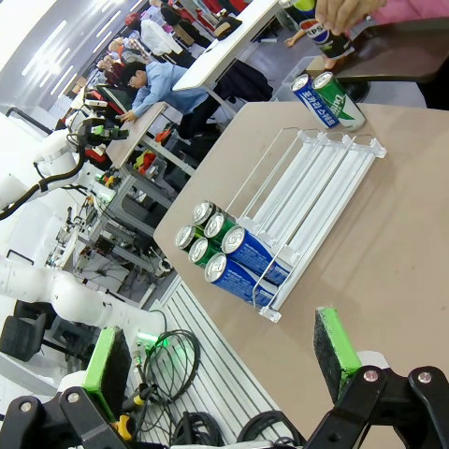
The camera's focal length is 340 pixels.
Along the camera's viewing axis, the Pepsi can located at (224, 273) is fifty-three centimetres out.
Side to side, the width of the Pepsi can located at (224, 273) is about five centimetres.
From the lens, the green can located at (325, 84) is about sixty-three centimetres away.
